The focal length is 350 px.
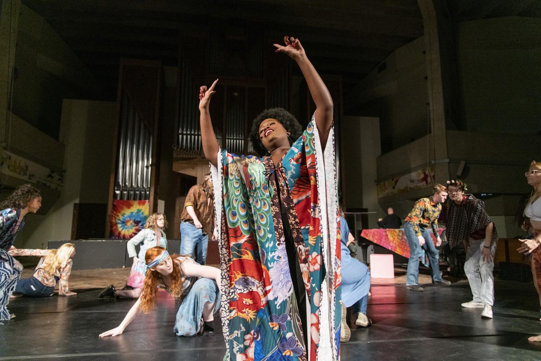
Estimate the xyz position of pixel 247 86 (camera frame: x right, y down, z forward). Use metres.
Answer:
(-0.59, -2.44, 9.11)

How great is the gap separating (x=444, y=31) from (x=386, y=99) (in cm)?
307

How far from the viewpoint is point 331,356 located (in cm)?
123

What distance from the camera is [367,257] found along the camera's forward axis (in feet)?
23.1

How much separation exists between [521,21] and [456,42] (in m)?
1.36

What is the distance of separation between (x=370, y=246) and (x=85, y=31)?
29.9 feet

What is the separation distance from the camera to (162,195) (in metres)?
10.2

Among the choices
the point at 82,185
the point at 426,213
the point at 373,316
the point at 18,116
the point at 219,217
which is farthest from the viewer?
the point at 82,185

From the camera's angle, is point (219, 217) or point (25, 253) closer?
point (219, 217)

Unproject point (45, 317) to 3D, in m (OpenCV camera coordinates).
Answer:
(-1.99, 1.21, 3.07)

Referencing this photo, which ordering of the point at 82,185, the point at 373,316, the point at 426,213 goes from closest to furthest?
1. the point at 373,316
2. the point at 426,213
3. the point at 82,185

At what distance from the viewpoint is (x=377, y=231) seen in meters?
6.39

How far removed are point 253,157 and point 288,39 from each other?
498 mm

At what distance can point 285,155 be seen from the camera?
4.89 ft

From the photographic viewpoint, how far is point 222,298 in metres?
1.38

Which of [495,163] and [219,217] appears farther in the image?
[495,163]

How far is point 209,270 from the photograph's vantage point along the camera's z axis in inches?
102

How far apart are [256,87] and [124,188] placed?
4275 mm

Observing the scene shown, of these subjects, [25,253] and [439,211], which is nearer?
[25,253]

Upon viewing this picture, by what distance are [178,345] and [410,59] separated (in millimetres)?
9755

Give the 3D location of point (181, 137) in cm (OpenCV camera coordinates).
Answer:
(-220, -106, 866)

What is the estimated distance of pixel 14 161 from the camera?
24.9ft

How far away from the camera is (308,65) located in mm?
1313
